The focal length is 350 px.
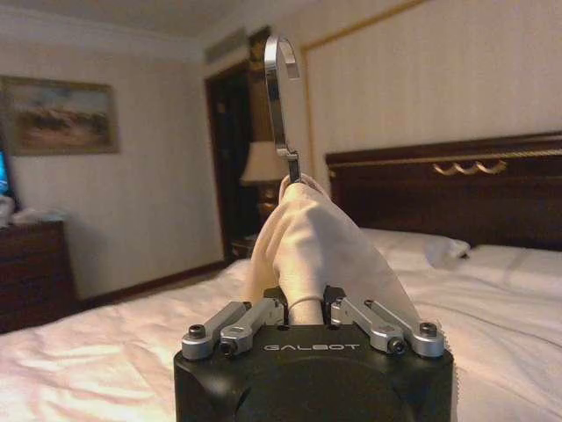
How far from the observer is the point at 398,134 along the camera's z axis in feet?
7.006

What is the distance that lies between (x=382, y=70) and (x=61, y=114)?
2.651m

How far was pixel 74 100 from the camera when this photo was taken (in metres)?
3.010

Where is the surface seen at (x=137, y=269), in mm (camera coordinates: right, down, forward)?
(-1460, 549, 3473)

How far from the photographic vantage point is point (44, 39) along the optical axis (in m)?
2.852

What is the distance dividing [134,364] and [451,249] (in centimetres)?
161.0

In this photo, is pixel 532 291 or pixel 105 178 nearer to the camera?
pixel 532 291

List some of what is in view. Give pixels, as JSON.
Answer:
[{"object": "clothes hanger", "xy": [275, 98]}]

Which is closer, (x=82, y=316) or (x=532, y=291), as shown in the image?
(x=532, y=291)

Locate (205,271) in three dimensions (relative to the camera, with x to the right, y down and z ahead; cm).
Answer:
(-88.4, 64.3, 395.4)

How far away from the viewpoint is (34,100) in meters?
2.828

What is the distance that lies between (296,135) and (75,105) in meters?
1.968

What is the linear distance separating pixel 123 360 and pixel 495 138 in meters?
1.844

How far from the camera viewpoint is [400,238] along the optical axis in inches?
77.23

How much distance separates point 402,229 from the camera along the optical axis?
7.106ft

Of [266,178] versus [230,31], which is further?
[230,31]

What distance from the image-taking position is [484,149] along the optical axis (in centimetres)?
172.7

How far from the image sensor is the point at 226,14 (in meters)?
3.134
